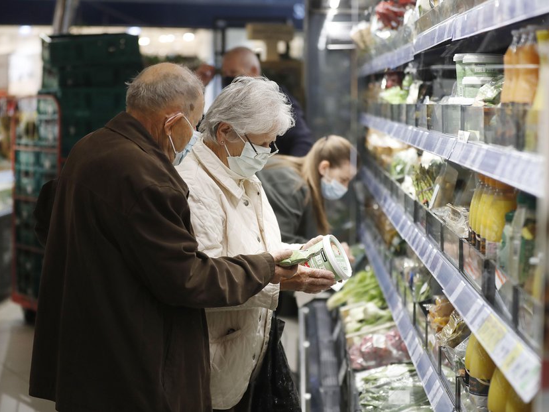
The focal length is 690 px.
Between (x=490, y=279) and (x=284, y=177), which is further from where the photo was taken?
(x=284, y=177)

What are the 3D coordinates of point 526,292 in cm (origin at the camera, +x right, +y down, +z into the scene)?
(52, 18, 140)

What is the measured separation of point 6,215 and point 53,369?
498 centimetres

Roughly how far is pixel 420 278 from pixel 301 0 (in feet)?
31.4

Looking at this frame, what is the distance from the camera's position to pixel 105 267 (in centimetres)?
188

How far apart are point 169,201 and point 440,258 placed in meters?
0.90

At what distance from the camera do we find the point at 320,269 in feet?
7.63

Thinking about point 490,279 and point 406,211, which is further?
point 406,211

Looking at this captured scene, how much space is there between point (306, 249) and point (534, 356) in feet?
4.13

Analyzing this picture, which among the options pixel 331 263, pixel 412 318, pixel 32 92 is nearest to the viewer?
pixel 331 263

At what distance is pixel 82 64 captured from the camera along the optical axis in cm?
528

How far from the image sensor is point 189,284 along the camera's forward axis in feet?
6.04

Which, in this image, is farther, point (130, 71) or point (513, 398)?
point (130, 71)

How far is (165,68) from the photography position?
2001 mm

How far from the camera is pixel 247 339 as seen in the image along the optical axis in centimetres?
235

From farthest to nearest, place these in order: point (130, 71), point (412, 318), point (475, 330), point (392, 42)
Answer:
point (130, 71) → point (392, 42) → point (412, 318) → point (475, 330)

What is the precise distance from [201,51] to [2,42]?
3320 millimetres

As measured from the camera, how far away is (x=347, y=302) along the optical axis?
14.6ft

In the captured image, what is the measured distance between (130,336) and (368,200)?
10.6ft

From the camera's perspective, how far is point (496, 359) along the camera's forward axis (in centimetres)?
141

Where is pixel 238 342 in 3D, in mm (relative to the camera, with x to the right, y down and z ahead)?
(-122, 459, 2332)

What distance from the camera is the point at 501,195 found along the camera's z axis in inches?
68.1

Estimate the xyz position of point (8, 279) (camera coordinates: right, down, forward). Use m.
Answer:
(-2.60, 0.72, 6.77)
